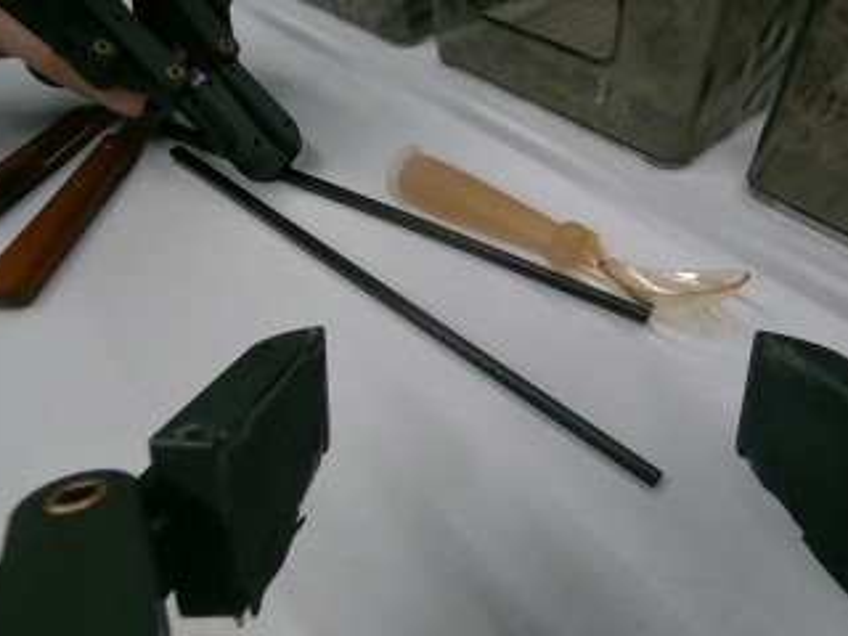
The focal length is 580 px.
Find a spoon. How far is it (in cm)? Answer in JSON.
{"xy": [443, 192], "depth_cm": 20.3}
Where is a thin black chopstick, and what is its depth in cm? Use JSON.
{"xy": [231, 192], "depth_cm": 23.1}
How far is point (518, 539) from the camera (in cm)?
13.6
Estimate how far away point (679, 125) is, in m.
0.211
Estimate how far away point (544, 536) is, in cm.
13.6
